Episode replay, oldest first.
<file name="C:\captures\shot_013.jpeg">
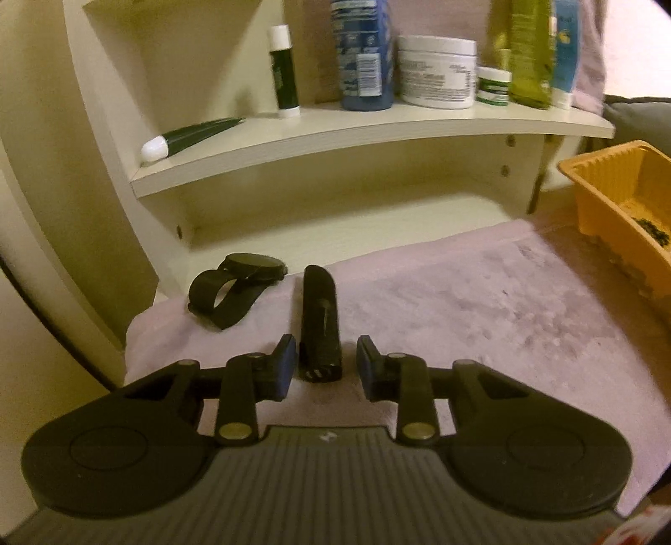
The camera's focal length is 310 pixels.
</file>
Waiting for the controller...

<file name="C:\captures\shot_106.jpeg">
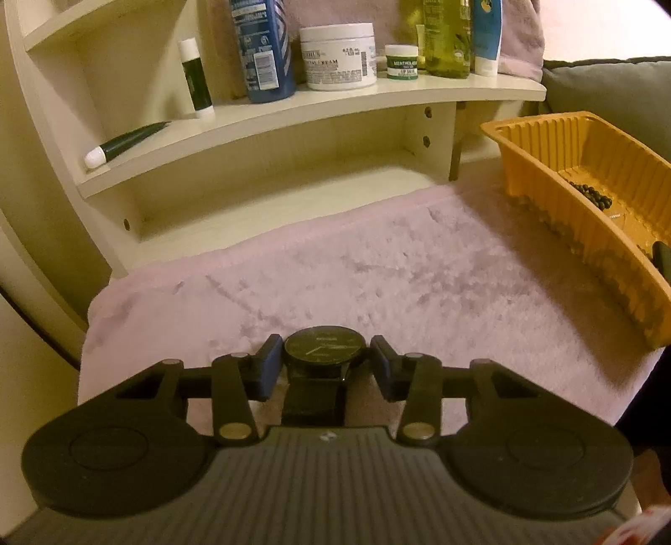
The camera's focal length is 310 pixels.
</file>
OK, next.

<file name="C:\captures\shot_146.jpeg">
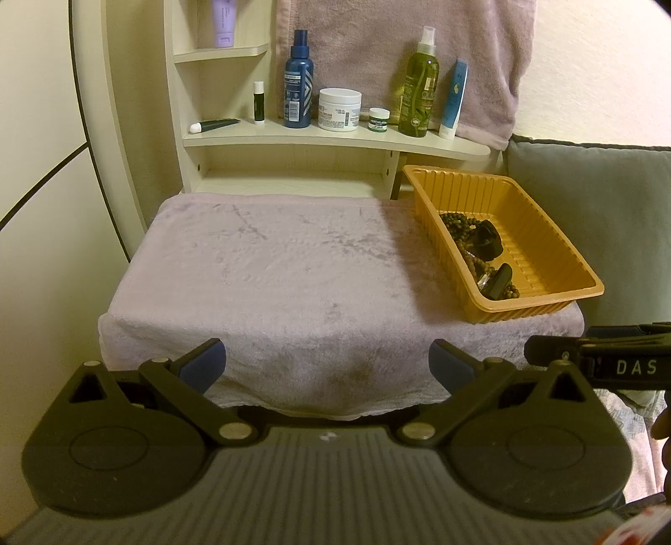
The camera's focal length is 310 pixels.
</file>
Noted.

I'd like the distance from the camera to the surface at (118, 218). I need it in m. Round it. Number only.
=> 0.53
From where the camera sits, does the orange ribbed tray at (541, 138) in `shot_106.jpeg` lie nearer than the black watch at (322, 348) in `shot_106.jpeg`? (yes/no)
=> no
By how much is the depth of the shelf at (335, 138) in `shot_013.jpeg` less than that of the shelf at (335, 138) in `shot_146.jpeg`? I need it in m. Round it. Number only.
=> 0.24
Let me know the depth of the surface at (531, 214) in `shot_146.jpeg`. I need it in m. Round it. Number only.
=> 0.40
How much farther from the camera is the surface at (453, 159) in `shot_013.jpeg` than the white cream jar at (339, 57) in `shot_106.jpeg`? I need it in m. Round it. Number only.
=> 0.10
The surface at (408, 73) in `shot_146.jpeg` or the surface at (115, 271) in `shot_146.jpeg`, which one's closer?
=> surface at (408, 73) in `shot_146.jpeg`
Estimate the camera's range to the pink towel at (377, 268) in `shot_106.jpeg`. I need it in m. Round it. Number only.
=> 0.21
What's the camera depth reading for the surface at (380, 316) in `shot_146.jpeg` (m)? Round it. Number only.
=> 0.31
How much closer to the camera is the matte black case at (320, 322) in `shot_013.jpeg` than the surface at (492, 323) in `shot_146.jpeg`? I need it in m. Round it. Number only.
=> 0.14
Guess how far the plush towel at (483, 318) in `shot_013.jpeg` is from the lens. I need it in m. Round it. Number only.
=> 0.17
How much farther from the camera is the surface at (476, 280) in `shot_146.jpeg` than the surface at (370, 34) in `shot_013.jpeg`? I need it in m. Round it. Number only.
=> 0.16
